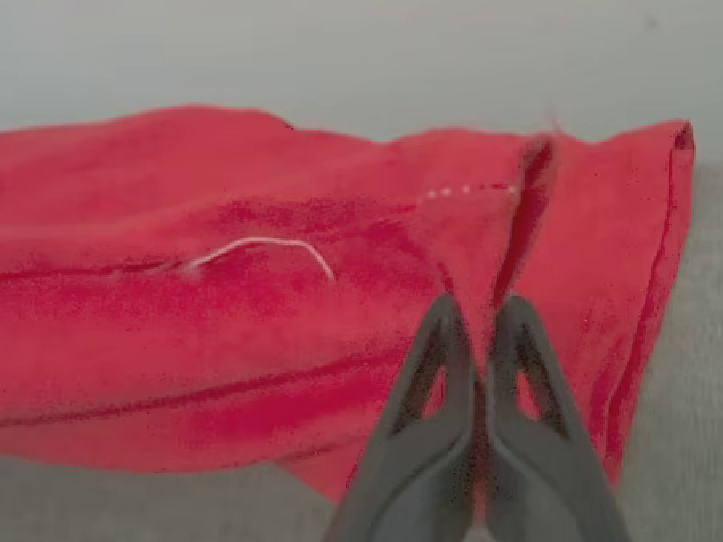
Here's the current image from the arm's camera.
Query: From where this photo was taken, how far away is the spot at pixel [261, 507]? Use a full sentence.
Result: The spot at pixel [261, 507] lies at roughly 23.8cm from the camera.
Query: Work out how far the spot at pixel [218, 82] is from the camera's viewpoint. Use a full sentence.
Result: In this image, the depth of the spot at pixel [218, 82] is roughly 55.1cm.
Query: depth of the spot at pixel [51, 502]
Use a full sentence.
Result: The distance from the camera to the spot at pixel [51, 502] is 26.0cm.
